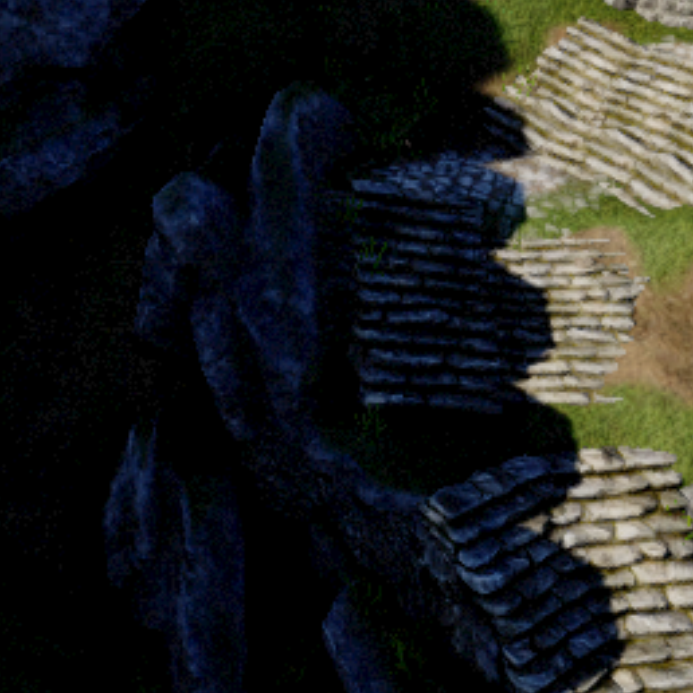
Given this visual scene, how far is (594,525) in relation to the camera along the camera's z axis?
39.3 ft

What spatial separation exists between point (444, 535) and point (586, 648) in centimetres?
235

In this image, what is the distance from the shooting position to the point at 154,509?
13.5 m

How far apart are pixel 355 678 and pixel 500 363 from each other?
17.0ft

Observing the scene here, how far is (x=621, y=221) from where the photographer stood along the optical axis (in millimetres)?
14402

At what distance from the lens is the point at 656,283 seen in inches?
545

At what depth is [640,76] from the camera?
16.9 metres

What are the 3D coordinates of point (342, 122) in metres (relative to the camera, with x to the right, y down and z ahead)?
(-0.03, -4.03, 15.81)

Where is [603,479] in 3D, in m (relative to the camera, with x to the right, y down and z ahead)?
(3.74, 1.95, 12.25)

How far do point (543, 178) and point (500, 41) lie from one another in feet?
12.9

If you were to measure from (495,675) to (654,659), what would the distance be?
2247 mm

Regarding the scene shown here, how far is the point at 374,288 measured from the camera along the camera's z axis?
13484mm

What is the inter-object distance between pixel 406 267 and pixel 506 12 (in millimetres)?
7423

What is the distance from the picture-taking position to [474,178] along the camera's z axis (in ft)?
50.1

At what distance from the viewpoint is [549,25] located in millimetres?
18153

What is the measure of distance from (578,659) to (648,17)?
1388cm

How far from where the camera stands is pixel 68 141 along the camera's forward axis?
46.3 ft

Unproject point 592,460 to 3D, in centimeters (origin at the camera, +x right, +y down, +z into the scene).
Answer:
(360, 169, 1233)
